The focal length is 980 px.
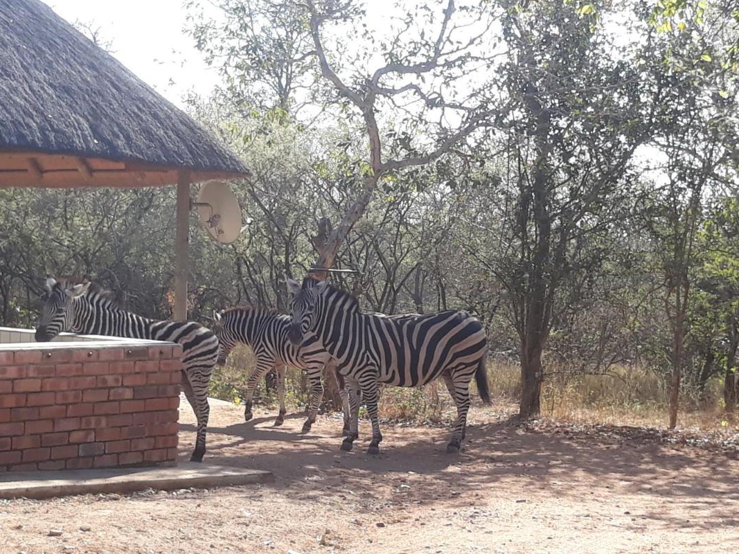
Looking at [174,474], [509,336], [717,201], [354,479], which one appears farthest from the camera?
[509,336]

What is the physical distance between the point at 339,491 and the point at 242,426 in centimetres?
451

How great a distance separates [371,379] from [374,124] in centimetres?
404

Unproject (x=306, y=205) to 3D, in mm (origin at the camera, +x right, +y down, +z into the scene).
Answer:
(-1327, -1509, 20641)

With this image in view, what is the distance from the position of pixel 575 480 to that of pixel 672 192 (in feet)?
17.8

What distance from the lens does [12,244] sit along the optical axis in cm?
2328

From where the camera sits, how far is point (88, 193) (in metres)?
23.6

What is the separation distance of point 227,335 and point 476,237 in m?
4.60

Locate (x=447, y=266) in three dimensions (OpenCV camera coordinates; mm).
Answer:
(1563, -216, 19720)

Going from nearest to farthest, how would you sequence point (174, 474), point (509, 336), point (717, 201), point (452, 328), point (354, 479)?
point (174, 474)
point (354, 479)
point (452, 328)
point (717, 201)
point (509, 336)

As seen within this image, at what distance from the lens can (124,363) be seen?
25.6 ft

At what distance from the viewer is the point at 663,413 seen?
15.3 metres

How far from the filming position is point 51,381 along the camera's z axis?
24.2 ft

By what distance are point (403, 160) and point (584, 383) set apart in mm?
5804

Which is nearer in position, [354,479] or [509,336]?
[354,479]

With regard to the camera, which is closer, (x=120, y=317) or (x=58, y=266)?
(x=120, y=317)

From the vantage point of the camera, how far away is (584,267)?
1429 cm

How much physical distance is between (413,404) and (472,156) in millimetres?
3819

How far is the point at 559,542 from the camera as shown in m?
6.41

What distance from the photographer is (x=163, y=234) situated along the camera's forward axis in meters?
23.2

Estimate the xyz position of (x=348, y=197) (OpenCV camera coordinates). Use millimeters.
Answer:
(-405, -1559, 19100)

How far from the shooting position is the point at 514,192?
607 inches

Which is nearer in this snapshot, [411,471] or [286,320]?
[411,471]
